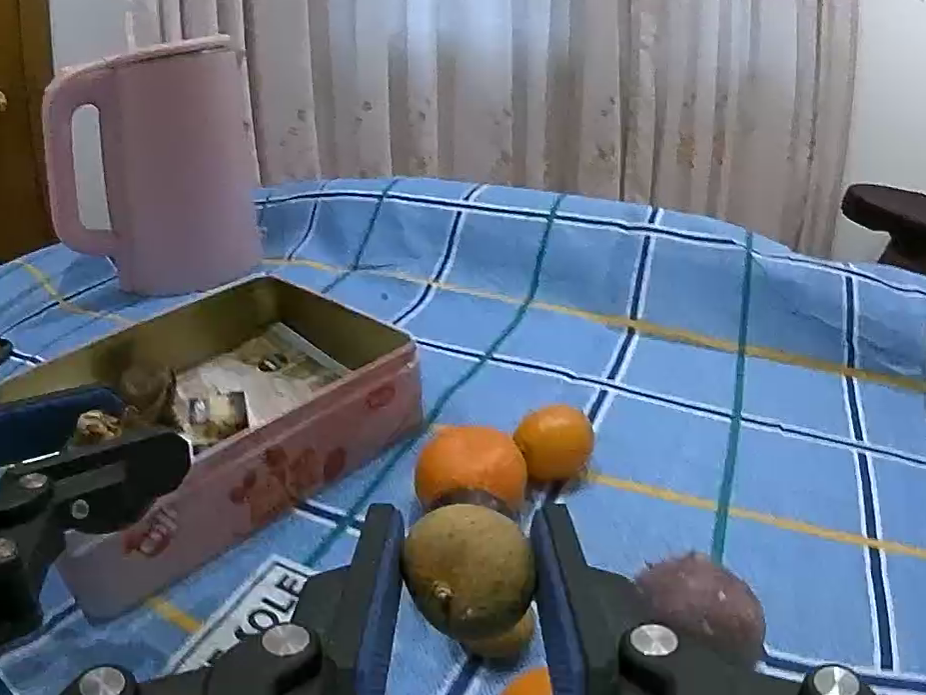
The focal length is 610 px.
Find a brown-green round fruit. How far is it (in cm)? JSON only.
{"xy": [467, 557], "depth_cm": 10.4}
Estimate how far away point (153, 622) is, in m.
0.200
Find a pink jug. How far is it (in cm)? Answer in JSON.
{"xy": [174, 146], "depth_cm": 43.3}
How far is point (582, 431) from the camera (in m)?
0.269
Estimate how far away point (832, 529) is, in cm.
23.5
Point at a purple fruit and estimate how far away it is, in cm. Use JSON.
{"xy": [695, 598], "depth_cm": 16.2}
